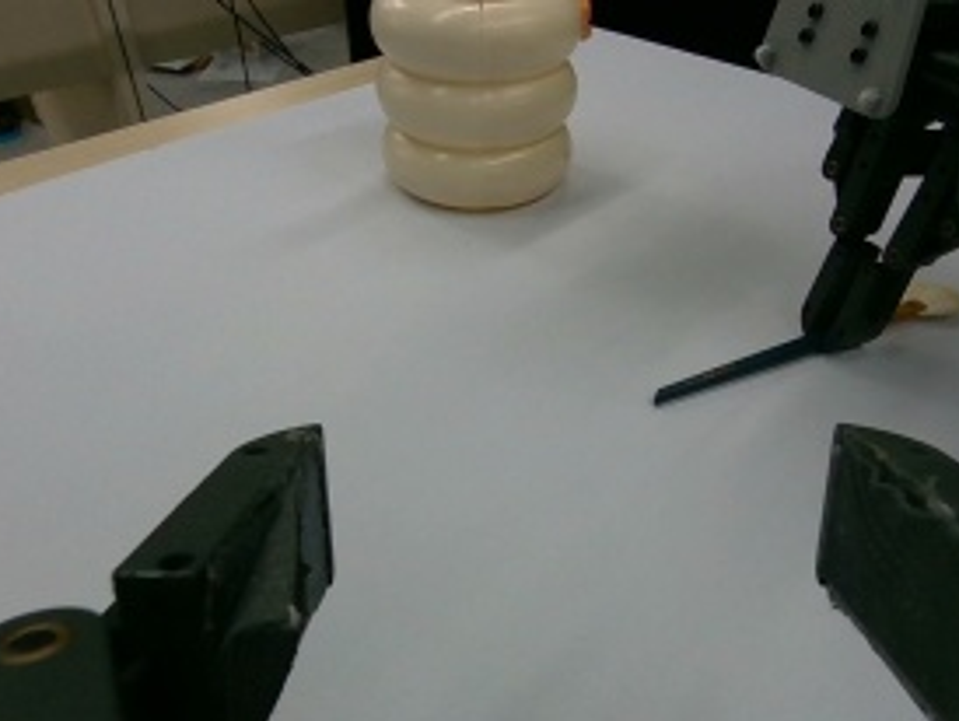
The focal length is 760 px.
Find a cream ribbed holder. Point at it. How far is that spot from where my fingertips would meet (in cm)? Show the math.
Where the fingertips would meet: at (582, 470), depth ≈ 11.4 cm
Cream ribbed holder: at (477, 85), depth ≈ 35.4 cm
Ahead = object depth - fingertip depth = 35.4 - 11.4 = 24.0 cm
Right of the fingertips ≈ -2.8 cm
Down from the fingertips ≈ -16.4 cm
Distance = √(ahead² + right² + down²) = √(24.0² + (-2.8)² + (-16.4)²) = 29.2 cm
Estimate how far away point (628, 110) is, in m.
0.515
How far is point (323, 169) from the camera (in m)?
0.436
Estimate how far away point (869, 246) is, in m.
0.303
